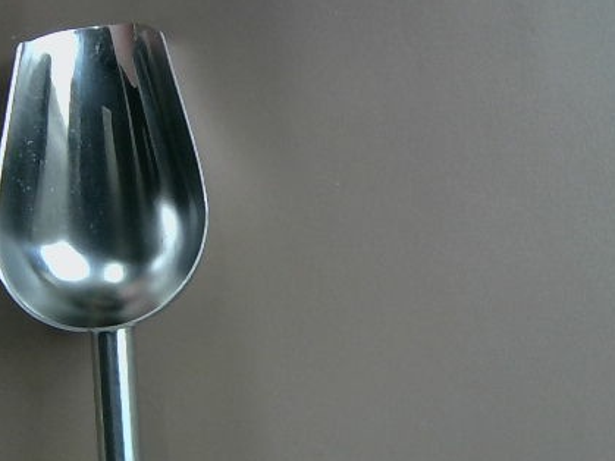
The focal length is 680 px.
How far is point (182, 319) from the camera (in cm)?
33.6
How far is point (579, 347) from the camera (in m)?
0.329
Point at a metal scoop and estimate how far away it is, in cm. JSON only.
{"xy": [100, 193], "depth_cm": 31.5}
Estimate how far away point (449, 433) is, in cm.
33.3
